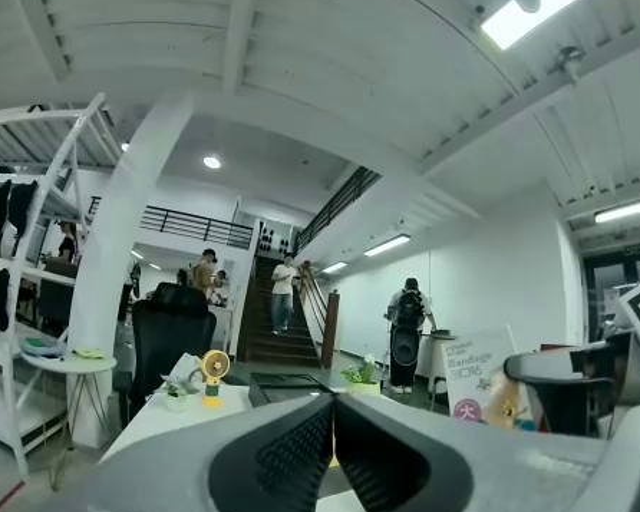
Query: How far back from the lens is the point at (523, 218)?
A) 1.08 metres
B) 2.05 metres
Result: B) 2.05 metres
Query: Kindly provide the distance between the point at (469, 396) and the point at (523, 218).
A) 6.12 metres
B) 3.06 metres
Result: B) 3.06 metres
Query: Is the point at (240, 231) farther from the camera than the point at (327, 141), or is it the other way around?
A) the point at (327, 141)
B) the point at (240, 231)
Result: B) the point at (240, 231)
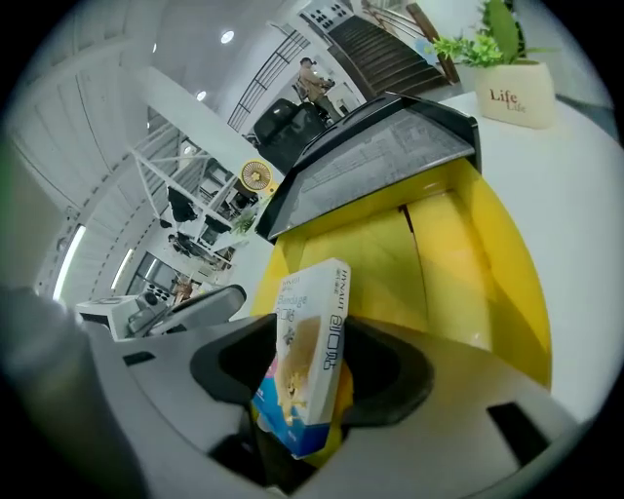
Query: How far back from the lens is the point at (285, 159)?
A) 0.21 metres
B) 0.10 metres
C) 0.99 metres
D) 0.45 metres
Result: C) 0.99 metres
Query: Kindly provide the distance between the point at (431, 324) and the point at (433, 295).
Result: 0.02 metres.
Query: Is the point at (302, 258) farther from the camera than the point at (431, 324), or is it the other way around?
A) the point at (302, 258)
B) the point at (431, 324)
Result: A) the point at (302, 258)
